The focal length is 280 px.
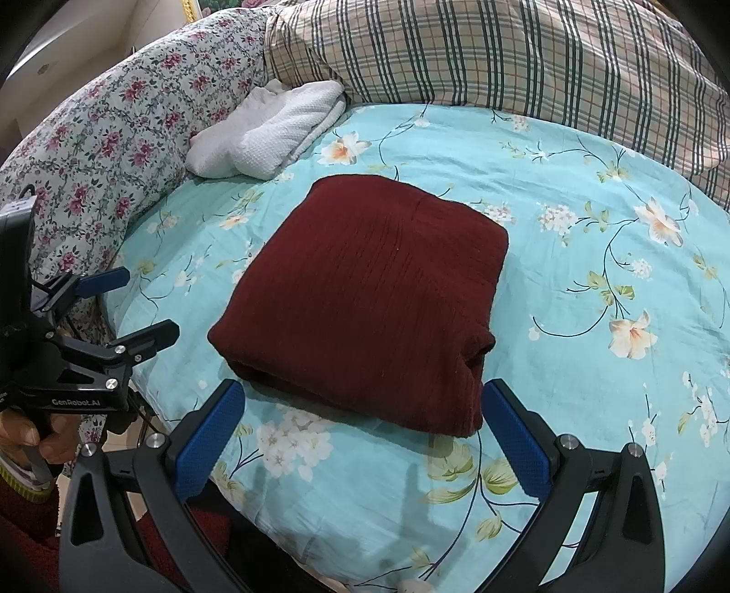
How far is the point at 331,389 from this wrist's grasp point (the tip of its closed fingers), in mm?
71

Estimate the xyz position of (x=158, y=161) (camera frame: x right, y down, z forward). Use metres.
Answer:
(-0.433, -0.298, 0.428)

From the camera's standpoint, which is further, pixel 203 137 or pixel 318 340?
pixel 203 137

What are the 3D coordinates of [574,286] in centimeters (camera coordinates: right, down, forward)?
(23.6, -1.6, 24.6)

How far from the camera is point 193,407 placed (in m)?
0.239

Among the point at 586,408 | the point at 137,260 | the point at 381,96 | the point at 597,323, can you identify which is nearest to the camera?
the point at 586,408

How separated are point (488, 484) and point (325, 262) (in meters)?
0.218

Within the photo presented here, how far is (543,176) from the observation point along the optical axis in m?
0.338

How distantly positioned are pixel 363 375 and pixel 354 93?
26.31 inches

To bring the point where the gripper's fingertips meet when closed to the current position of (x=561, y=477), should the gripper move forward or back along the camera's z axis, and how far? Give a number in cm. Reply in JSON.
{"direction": "back", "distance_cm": 7.9}

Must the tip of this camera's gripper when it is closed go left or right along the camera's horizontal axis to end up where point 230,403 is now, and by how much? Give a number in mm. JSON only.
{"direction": "left", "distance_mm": 55}

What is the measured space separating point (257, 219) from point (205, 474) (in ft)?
1.323

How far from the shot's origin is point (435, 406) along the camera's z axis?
0.549 ft

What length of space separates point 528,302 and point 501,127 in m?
0.370

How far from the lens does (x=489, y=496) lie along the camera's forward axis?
0.153 m

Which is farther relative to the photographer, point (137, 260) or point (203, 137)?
point (203, 137)

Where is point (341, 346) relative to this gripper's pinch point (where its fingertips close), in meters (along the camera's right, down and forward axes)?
(-0.016, -0.005, 0.066)

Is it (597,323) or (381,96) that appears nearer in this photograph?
(597,323)

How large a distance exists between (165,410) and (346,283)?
262 millimetres

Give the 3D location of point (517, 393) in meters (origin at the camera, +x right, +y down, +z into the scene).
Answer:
(0.130, 0.077, 0.199)

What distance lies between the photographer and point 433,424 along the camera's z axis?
0.166m

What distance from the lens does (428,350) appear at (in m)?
0.187

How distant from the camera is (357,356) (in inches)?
7.53

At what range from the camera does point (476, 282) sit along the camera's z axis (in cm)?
22.0

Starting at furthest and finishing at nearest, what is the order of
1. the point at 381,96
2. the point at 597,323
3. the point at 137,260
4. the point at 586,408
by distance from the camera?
the point at 381,96
the point at 137,260
the point at 597,323
the point at 586,408

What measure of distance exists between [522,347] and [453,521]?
16.1 cm

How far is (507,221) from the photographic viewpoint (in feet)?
1.045
